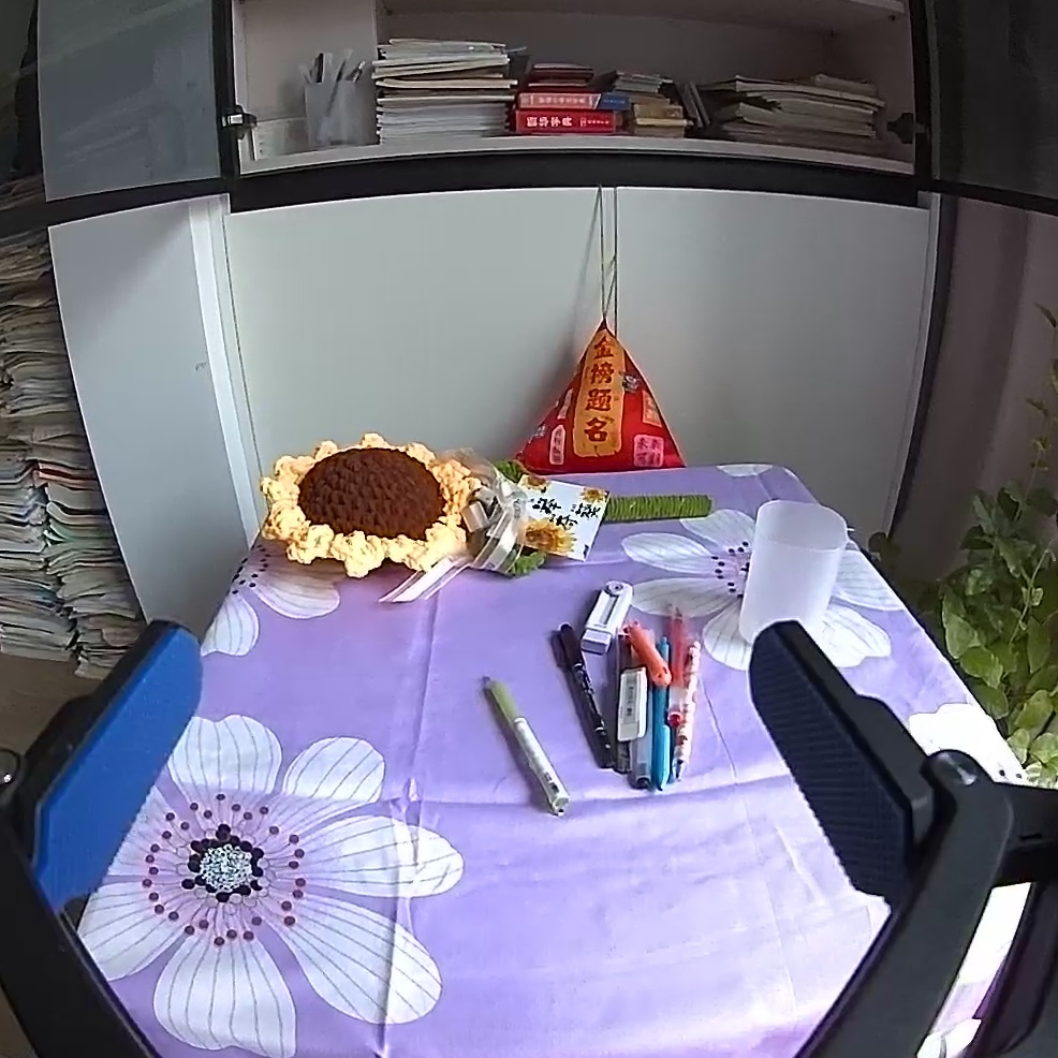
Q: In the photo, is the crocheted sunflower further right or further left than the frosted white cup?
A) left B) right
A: A
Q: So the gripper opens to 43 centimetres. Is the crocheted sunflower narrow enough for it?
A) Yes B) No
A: A
